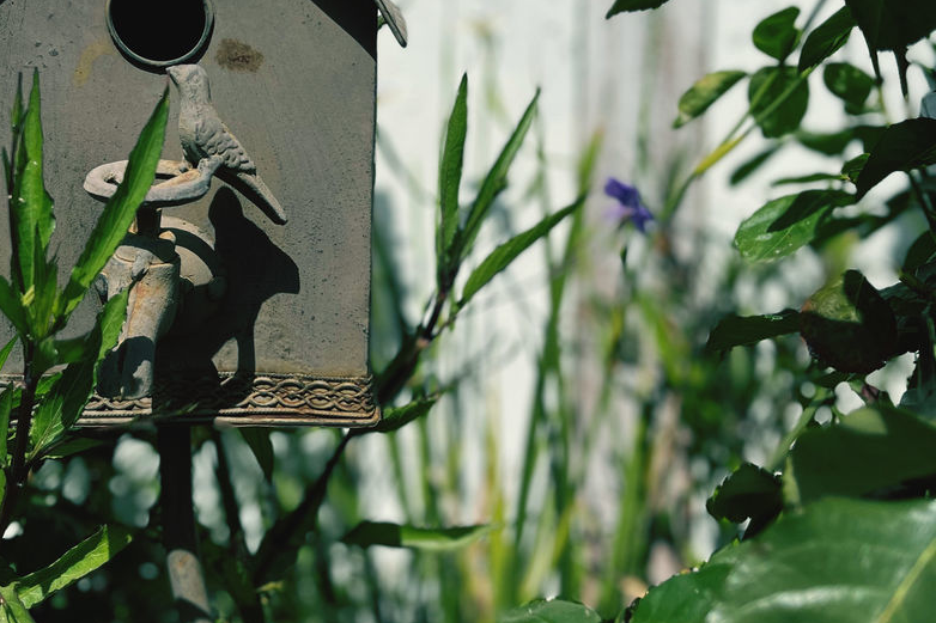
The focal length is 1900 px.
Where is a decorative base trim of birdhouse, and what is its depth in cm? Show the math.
Pixel: (244, 404)
Edges: (87, 407), (372, 401)
Size in the image = √((372 - 87)² + (407 - 401)²) = 285 px
Physical size ≈ 10.4 cm
Distance from the camera = focal length · physical size / size in the image = 1900 · 10.4 / 285 = 69.3 cm
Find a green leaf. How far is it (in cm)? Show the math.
Pixel: (116, 213)
Edges: (61, 323), (165, 93)
Size in the image = √((165 - 61)² + (323 - 93)²) = 252 px
Physical size ≈ 7.2 cm
Distance from the camera = focal length · physical size / size in the image = 1900 · 7.2 / 252 = 54.3 cm
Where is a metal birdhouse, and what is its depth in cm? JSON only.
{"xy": [239, 109], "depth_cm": 70.1}
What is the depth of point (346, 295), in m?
0.707
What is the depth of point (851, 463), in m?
0.481
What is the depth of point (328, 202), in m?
0.707
